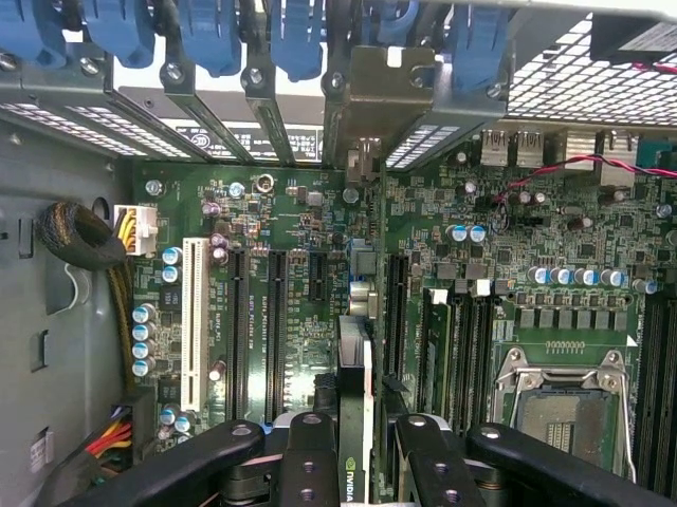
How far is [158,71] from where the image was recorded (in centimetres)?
10.3

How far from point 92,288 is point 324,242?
11.1 centimetres

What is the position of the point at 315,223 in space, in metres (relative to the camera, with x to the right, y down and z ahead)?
(-0.011, -0.018, 0.215)

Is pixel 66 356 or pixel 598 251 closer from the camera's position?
pixel 66 356

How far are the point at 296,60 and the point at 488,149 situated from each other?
0.134m

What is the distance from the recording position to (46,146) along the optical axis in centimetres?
15.2

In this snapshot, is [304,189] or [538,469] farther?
[304,189]

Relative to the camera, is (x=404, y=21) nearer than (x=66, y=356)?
Yes

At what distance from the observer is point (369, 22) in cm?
9.5

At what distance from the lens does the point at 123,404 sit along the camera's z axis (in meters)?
0.196

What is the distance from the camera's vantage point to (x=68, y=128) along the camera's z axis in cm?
14.2

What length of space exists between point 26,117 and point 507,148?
0.637ft

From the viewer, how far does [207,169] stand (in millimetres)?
211

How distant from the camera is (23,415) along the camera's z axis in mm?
148

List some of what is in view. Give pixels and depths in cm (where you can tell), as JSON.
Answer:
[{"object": "metal end bracket", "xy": [374, 91], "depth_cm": 10.2}, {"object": "motherboard", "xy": [287, 211], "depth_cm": 21.4}, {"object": "gpu", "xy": [353, 370]}]

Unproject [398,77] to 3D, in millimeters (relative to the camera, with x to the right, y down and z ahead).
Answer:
(15, -44, 102)

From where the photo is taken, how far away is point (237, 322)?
215 millimetres

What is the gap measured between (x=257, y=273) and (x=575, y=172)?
16.6cm
